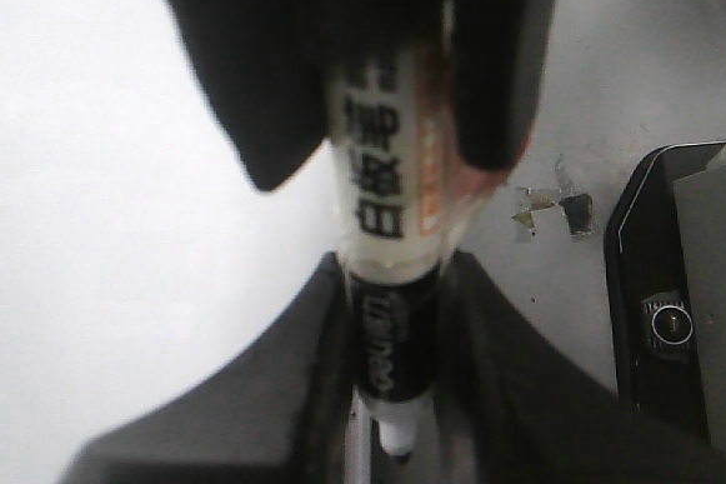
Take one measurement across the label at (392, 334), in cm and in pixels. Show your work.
Real size ≈ 1.3 cm
Opposite edges: (357, 337), (434, 332)
Size in the image = sqrt((434 - 357)^2 + (337 - 332)^2) = 77 px
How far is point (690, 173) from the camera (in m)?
0.956
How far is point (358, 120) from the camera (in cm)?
7.1
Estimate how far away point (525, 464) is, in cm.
6.2
